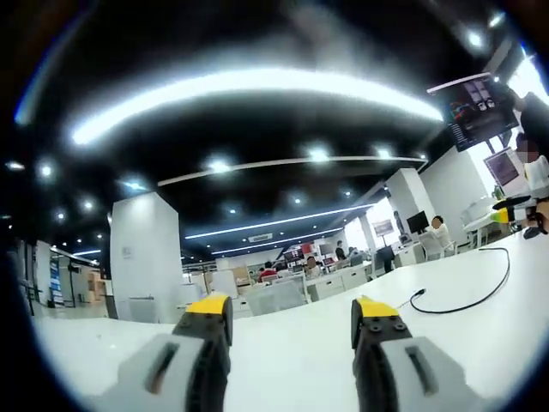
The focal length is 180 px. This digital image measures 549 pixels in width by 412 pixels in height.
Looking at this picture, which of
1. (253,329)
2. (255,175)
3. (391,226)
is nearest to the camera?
(253,329)

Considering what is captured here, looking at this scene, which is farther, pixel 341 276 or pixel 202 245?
pixel 202 245

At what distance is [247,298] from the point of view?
1021 mm

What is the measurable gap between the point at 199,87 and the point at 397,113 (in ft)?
10.222

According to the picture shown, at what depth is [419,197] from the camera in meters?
3.633

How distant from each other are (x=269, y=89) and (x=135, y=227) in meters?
2.762

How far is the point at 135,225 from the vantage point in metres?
2.051

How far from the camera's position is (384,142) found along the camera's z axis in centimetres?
324.8

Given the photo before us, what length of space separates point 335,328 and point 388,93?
2.527 m

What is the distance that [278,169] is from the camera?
3582mm

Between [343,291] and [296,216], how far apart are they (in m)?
3.587

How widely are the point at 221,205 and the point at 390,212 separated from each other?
18.084 feet

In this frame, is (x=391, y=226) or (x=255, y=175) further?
(x=391, y=226)

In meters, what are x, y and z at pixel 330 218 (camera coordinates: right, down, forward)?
(1.417, 0.220, 5.825)

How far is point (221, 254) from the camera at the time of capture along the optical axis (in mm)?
5480

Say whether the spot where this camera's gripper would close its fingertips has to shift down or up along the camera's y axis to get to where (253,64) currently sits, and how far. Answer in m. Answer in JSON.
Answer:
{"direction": "up", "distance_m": 1.564}

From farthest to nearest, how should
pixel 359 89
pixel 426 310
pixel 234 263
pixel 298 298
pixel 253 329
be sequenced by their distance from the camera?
pixel 234 263 → pixel 359 89 → pixel 298 298 → pixel 253 329 → pixel 426 310

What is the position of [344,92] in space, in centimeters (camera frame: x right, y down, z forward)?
(80.8, -169.2, 207.1)

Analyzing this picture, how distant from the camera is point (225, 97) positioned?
183.4 centimetres

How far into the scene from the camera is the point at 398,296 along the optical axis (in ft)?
1.824

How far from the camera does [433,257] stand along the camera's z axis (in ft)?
6.639

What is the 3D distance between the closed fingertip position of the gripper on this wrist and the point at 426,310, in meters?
0.488

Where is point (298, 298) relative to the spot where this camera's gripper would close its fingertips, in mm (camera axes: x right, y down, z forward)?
(82, 597, 1125)

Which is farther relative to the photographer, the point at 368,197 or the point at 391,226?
the point at 368,197

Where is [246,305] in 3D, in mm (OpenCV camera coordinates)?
(-519, 1197, 2043)

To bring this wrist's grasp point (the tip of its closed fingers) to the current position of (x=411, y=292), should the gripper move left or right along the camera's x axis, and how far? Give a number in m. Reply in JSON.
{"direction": "right", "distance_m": 0.483}

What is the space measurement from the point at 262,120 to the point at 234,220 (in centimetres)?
335.6
